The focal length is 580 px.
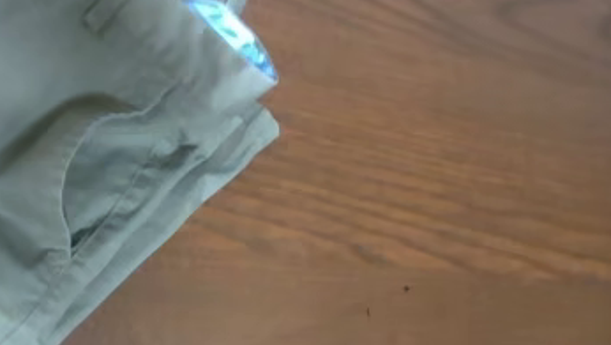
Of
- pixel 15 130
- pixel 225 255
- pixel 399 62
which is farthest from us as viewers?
pixel 399 62

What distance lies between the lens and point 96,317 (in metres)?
0.33

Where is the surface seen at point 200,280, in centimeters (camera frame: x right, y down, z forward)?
(-6.9, 7.1, 36.9)

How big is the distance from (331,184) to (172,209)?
0.13 m

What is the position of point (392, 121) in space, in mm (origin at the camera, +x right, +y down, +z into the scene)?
(68, -40, 473)

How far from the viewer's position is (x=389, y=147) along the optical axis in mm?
465

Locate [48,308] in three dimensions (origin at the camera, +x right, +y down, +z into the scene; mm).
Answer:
(-137, 72, 288)

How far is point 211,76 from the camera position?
0.34 meters

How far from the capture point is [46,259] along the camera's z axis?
293mm

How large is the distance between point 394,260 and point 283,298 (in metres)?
0.10

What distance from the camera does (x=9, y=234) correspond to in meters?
0.29

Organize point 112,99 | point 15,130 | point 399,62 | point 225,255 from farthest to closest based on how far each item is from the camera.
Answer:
point 399,62 → point 225,255 → point 112,99 → point 15,130

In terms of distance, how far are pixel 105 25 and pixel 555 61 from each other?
429 millimetres

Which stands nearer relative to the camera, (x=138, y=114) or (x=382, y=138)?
(x=138, y=114)

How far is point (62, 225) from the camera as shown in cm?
29.0

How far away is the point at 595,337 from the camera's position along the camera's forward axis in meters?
0.51

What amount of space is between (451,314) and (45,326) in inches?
11.77

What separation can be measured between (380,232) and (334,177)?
0.178 ft

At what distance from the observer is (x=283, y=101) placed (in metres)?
0.43

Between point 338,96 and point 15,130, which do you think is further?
point 338,96

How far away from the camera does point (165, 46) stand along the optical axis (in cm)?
34.0

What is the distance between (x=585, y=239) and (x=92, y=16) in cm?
44.9
